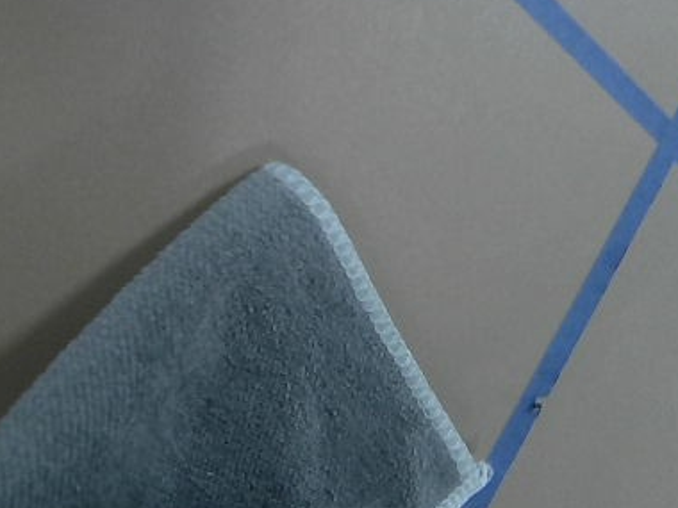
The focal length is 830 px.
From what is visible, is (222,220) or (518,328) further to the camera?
(518,328)

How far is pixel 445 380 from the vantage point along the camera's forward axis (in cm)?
26.5

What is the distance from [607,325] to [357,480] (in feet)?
0.368

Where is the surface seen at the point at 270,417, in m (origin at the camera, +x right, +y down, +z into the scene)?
(-0.018, 0.043, 0.222)

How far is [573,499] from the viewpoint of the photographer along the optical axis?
295 mm

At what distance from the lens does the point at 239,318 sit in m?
0.214

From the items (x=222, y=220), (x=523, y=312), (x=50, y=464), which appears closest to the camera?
(x=50, y=464)

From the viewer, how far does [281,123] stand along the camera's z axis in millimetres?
229

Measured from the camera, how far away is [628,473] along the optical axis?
305 millimetres

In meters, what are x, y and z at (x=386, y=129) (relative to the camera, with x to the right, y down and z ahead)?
(0.014, -0.037, 0.244)

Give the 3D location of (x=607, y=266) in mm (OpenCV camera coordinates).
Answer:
(93, 4, 288)

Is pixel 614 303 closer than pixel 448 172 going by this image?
No

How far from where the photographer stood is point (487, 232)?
0.264 m

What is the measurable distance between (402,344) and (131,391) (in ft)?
0.253

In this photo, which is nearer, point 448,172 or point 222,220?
point 222,220

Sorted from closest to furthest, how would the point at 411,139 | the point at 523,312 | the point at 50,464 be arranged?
the point at 50,464 < the point at 411,139 < the point at 523,312

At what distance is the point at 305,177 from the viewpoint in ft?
0.770

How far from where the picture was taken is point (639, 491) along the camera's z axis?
1.012ft

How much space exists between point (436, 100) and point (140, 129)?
91mm

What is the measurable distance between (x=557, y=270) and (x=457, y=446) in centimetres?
7.0

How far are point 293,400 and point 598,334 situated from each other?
122 mm

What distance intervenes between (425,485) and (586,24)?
0.157 m

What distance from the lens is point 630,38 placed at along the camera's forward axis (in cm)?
28.1
